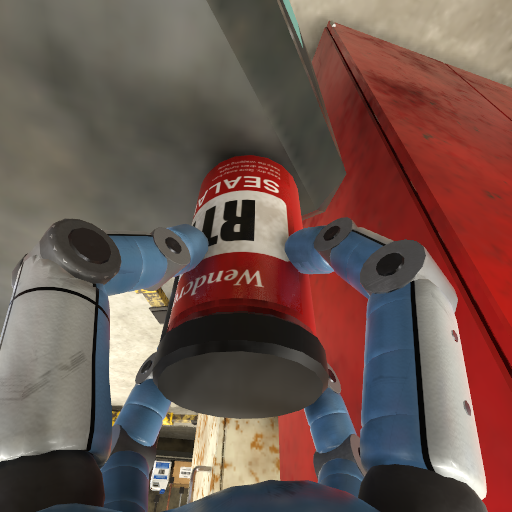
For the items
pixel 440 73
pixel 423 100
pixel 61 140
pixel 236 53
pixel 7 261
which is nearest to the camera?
pixel 236 53

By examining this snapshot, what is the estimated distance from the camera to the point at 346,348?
18.08 inches

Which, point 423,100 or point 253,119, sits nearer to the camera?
point 253,119

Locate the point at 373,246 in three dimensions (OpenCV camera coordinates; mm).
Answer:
(28, -2, 78)

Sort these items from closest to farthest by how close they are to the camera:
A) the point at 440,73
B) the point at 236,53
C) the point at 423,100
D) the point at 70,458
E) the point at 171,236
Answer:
the point at 70,458 < the point at 171,236 < the point at 236,53 < the point at 423,100 < the point at 440,73

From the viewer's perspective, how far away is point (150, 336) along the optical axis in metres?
2.284

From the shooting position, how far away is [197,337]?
3.33 inches

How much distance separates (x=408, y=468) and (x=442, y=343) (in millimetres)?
20

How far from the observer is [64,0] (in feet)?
0.364

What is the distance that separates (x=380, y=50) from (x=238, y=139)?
88.5 cm

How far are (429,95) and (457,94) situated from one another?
0.459 ft

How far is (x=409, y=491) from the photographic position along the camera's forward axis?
4.0 centimetres

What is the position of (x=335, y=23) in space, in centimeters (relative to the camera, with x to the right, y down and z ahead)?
(22.0, -64.3, 90.2)

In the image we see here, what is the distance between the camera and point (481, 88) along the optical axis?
0.871 m

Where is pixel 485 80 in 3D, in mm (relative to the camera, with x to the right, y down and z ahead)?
(689, -527, 978)

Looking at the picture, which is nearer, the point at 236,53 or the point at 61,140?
the point at 236,53

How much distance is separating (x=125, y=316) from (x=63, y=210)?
6.887 ft

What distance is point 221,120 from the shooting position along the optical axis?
0.140 m

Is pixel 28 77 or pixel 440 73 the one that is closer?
pixel 28 77

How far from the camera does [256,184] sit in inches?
5.22

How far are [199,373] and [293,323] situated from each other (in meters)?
0.030

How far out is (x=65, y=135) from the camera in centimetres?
14.6
